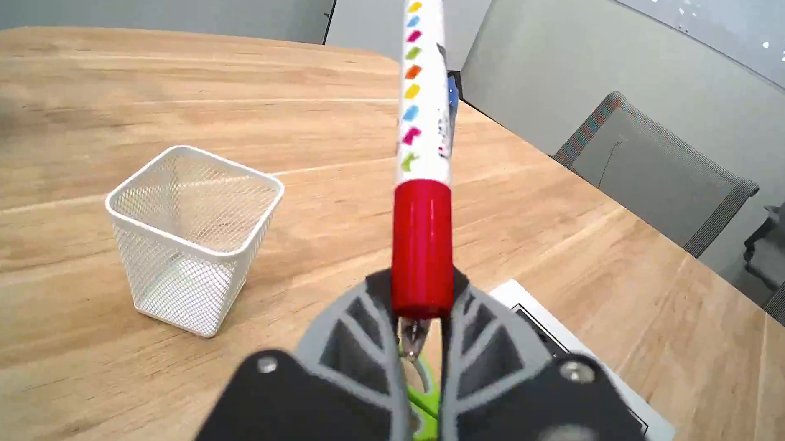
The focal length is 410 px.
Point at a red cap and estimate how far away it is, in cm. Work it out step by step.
Pixel: (423, 275)
Edge pixels: (421, 179), (423, 319)
Size in the image = sqrt((423 - 421)**2 + (319 - 179)**2) = 140 px
Actual size ~ 3.6 cm
Distance from the camera = focal length * actual size / size in the image = 410 * 3.6 / 140 = 10.5 cm
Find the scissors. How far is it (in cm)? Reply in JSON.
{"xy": [423, 402], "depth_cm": 29.5}
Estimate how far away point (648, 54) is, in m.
2.212
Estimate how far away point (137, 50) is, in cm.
64.9
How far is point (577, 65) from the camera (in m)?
2.526
